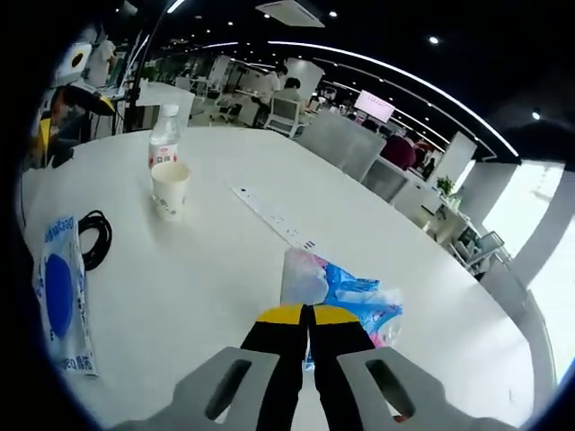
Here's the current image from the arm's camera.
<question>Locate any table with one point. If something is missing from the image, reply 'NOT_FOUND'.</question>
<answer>(216,296)</answer>
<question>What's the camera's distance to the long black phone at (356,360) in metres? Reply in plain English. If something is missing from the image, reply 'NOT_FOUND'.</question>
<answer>NOT_FOUND</answer>
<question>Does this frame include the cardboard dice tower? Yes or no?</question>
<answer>No</answer>
